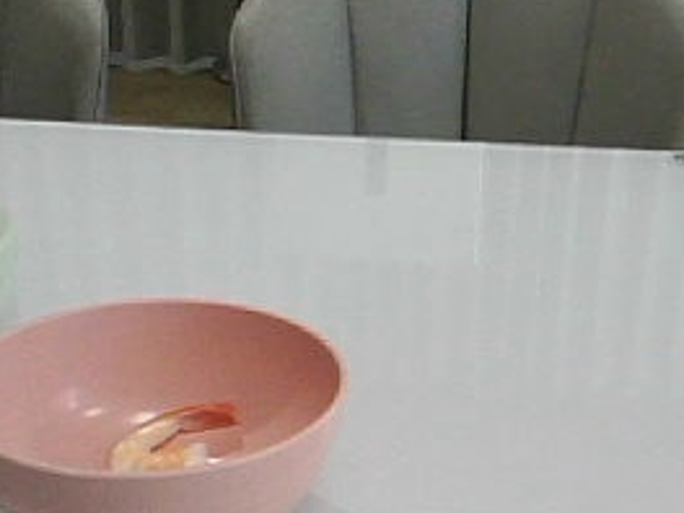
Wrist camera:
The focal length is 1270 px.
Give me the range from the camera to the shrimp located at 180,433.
19.0 inches.

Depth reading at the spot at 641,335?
24.5 inches.

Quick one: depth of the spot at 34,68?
51.3 inches.

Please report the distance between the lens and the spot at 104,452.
18.6 inches.

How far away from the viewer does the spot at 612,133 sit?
50.1 inches.

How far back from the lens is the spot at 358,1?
51.7 inches.

